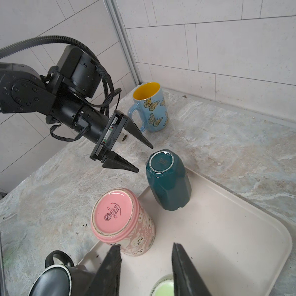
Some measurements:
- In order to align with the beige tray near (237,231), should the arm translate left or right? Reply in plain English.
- Pretty sure it's right.
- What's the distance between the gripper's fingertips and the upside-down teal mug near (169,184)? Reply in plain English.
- 210 mm, roughly.
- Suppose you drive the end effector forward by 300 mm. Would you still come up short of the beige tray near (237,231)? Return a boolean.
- false
